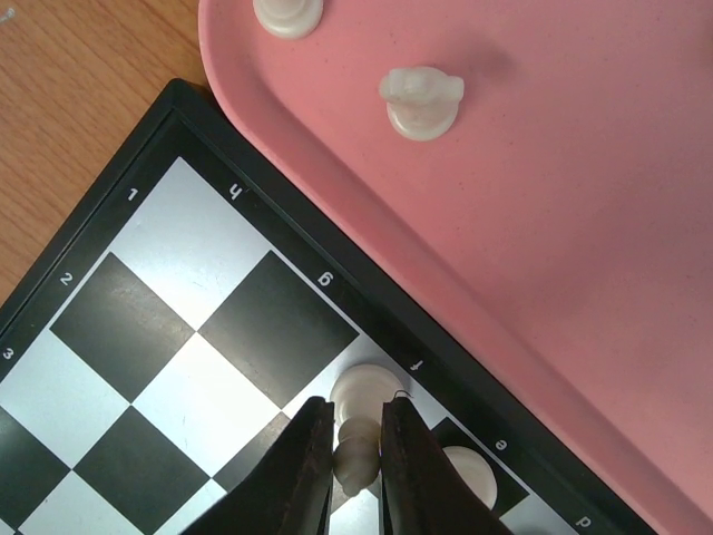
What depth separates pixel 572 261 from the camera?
0.117 metres

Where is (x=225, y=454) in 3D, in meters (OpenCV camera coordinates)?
(-0.038, 0.054, 0.124)

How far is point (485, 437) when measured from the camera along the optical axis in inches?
4.49

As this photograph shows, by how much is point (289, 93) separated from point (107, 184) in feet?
0.175

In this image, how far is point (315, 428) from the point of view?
7.6 centimetres

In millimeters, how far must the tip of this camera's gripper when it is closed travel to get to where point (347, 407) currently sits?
10

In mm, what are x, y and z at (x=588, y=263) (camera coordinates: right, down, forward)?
(62, -1, 116)

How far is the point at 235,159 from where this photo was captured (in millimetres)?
108

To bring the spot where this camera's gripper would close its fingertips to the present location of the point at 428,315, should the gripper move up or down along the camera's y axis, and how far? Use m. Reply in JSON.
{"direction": "up", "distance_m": 0.021}

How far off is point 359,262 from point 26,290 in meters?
0.095

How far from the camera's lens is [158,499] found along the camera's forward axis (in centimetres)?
13.0

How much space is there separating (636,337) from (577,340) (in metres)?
0.016

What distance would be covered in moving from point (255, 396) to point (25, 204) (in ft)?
0.311

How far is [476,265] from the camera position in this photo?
0.120m

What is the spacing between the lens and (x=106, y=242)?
0.116m

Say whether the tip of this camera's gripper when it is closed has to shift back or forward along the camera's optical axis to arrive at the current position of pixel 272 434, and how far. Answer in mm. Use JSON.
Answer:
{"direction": "forward", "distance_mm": 26}

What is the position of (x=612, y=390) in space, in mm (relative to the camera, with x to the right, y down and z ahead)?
(72, 35, 122)

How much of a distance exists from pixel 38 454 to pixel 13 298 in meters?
0.049

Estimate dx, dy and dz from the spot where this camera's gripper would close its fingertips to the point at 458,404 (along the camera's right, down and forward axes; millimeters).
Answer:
(25, 2, 18)

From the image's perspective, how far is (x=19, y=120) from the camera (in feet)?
0.425

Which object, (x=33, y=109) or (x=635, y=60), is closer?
(x=635, y=60)

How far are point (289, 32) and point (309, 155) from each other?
31 millimetres

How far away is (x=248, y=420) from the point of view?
0.397 ft
